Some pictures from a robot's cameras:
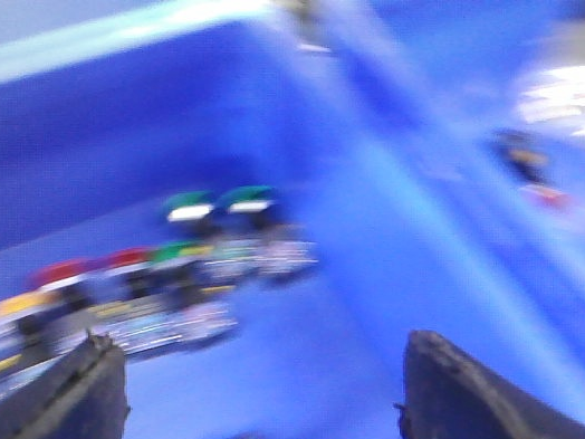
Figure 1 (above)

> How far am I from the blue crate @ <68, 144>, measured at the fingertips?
29.0 cm
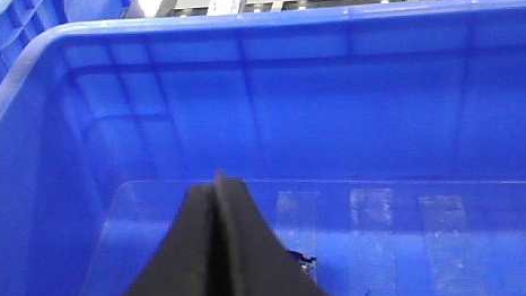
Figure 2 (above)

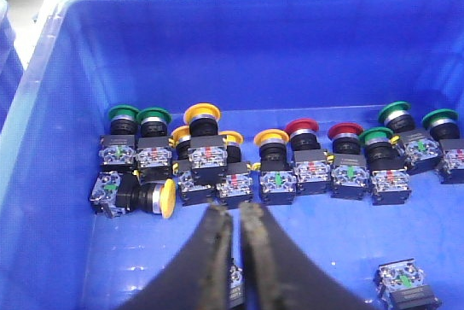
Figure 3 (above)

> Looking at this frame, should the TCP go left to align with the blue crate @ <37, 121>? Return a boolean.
true
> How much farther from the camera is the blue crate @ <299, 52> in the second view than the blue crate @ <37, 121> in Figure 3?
5.5 cm
